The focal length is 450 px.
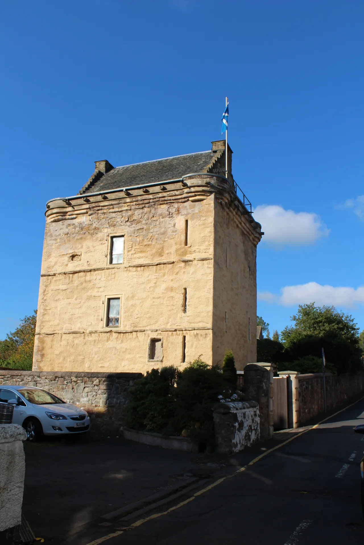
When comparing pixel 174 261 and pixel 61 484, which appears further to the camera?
pixel 174 261

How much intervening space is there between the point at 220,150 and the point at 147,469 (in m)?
19.1

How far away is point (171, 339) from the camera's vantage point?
2016 centimetres

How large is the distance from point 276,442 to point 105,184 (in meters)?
18.0

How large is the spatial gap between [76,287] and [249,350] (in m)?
10.0

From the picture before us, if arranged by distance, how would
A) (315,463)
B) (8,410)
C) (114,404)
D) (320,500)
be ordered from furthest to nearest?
(114,404), (315,463), (320,500), (8,410)

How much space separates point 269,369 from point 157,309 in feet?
24.9

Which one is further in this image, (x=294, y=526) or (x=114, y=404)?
(x=114, y=404)

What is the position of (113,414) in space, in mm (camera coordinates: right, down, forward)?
(-2159, 4465, 14047)

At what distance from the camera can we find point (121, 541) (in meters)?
5.22

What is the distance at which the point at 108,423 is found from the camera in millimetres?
14086

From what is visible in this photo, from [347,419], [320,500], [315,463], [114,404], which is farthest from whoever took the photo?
[347,419]

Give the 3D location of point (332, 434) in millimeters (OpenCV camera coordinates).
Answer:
(5110, 5506, 15227)

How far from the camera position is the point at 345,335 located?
1703 inches

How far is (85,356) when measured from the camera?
21828 mm

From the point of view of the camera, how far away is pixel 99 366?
2136cm

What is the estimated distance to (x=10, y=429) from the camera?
4633mm

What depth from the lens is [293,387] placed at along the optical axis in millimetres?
18047

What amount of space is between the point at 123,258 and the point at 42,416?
11186 mm

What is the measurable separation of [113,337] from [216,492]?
47.7 feet

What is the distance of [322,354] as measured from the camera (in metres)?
21.4

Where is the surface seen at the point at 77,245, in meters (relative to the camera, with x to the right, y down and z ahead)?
(-5.53, -1.42, 23.67)

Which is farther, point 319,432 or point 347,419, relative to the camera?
point 347,419
